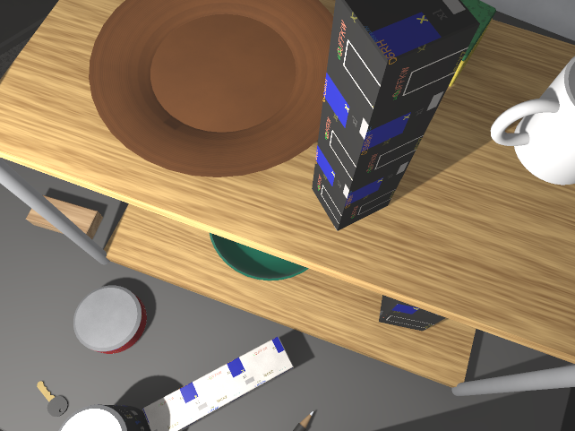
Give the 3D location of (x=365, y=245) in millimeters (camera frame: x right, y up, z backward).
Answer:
(59, -22, -357)

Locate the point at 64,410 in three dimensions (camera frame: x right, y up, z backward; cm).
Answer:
(-27.8, -24.5, -61.5)

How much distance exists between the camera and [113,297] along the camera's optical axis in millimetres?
637

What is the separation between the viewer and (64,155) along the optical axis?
38.3cm

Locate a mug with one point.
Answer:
[569,130]

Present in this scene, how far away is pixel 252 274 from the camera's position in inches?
24.96

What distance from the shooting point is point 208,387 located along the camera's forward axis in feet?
1.94

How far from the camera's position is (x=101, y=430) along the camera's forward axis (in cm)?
50.9

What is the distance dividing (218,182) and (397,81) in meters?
0.20

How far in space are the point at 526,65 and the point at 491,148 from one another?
9.6cm

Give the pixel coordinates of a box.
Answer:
(217, 390)

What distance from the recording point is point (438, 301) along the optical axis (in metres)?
0.34

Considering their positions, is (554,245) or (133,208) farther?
(133,208)

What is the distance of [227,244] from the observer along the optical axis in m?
0.67

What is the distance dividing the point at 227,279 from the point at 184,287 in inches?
2.36

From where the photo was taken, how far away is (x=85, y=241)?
2.000 feet

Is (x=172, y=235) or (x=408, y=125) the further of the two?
(x=172, y=235)

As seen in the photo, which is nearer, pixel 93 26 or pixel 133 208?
pixel 93 26

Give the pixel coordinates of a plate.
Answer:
[214,71]

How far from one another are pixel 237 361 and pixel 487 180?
0.38 m
